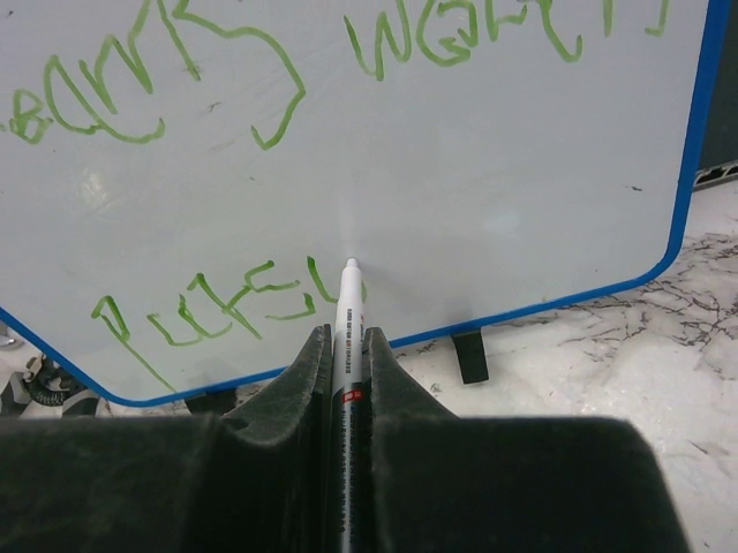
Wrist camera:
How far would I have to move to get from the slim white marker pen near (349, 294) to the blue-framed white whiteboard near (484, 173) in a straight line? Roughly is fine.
3 inches
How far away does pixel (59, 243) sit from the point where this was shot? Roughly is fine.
7 inches
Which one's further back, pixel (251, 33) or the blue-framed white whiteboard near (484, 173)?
The blue-framed white whiteboard near (484, 173)
